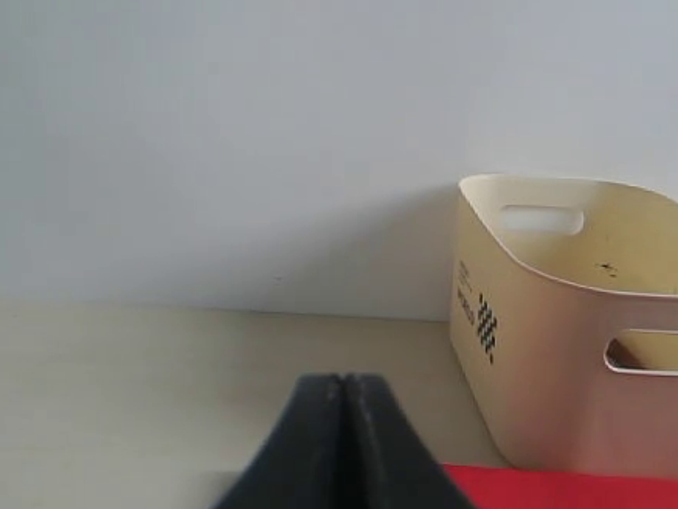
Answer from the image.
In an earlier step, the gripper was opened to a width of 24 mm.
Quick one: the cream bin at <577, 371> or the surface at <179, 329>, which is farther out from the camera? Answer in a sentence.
The surface at <179, 329> is further.
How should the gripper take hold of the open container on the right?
It should grasp the container firmly by the rim or one of the handle cut-outs and lift it slowly.
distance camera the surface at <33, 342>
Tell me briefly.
Looks like 605 mm.
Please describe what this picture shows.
The picture shows a cream-coloured open bin with handle cut-outs and a dark checkered print on a pale surface against a plain light wall, with a flat red area and dark gripper fingers at the bottom.
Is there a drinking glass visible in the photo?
No, there is no drinking glass visible in the photo.
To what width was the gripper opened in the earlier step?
24 mm
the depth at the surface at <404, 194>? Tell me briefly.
Close to 636 mm.
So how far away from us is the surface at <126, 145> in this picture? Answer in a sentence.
That's 611 mm.
